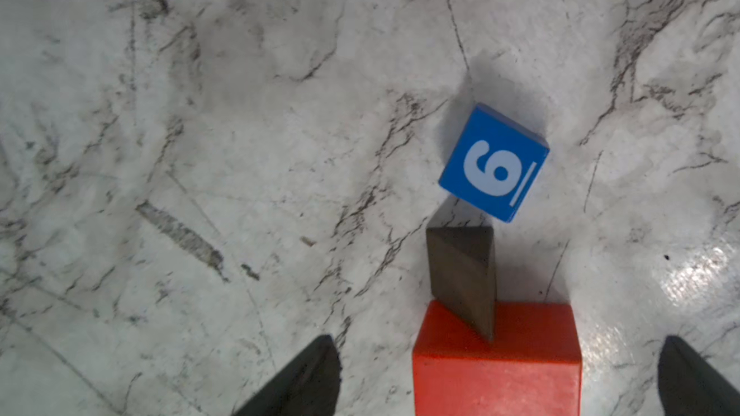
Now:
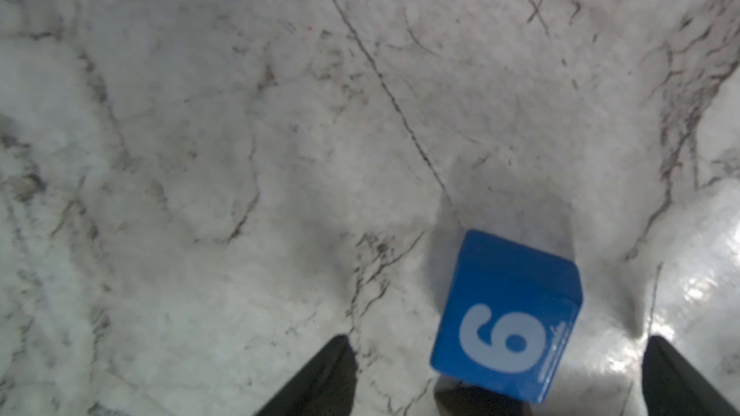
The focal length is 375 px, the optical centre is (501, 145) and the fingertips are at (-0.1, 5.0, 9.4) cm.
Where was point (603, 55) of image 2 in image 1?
[588, 0]
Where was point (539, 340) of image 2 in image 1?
[517, 173]
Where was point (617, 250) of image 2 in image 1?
[575, 136]
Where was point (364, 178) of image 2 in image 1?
[414, 52]
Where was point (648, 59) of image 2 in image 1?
[614, 9]
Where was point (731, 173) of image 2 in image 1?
[653, 95]
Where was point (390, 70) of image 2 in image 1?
out of view
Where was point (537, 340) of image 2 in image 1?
[515, 173]
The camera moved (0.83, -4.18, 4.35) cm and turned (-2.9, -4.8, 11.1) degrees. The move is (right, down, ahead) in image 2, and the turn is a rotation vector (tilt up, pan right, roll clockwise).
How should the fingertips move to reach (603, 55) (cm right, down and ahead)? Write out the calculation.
Same point in image 1: (588, 0)
Lens distortion: small
Corrected for the turn = (588, 0) rotated by (2.9, 4.8, -11.1) degrees = (591, -43)
Disparity in y = -43 − 55 = -98 px
Pixels from centre = -43 − 145 = -188 px
Depth = (focal length × move down − pixels from centre × move ahead) / disparity = (375 × (-4.18) − (-188) × 4.35) / (-98) = (-1567.5 − (-817.8)) / (-98) = -749.7 / (-98) = 7.7 cm
Right of the camera = (x − centre x) × depth / focal length = (603 − 501) × 7.7 / 375 = 2.1 cm
Down from the camera = (y − centre y) × depth / focal length = (55 − 145) × 7.7 / 375 = -1.8 cm
Offset = (right, down, depth) − fingertips = (2.1, -1.8, 7.7) − (-0.1, 5.0, 9.4) = (2.2, -6.8, -1.7) cm
Between the fingers? no
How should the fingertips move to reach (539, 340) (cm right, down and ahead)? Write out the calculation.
Same point in image 1: (517, 173)
Lens distortion: small
Corrected for the turn = (517, 173) rotated by (2.9, 4.8, -11.1) degrees = (552, 148)
Disparity in y = 148 − 340 = -192 px
Pixels from centre = 148 − 145 = 3 px
Depth = (focal length × move down − pixels from centre × move ahead) / disparity = (375 × (-4.18) − 3 × 4.35) / (-192) = (-1567.5 − 13.05) / (-192) = -1580.55 / (-192) = 8.2 cm
Right of the camera ≈ 0.9 cm
Down from the camera ≈ 4.0 cm
Offset = (right, down, depth) − fingertips = (0.9, 4.0, 8.2) − (-0.1, 5.0, 9.4) = (1.0, -1.0, -1.2) cm
Between the fingers? maybe
